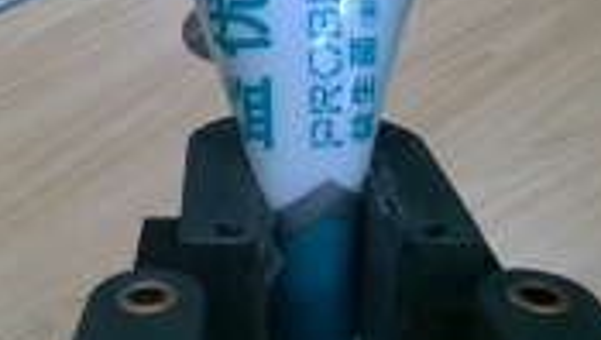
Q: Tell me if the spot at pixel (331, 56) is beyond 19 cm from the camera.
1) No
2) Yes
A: 1
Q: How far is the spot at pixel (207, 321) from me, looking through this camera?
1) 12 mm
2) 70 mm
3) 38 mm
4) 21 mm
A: 2
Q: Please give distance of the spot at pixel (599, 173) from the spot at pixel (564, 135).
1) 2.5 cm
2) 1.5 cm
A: 1
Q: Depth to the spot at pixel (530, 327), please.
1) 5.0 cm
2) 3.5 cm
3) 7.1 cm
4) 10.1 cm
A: 3
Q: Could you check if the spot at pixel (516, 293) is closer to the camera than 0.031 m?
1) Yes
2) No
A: 2
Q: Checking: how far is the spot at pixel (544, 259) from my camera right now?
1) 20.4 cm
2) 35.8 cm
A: 2
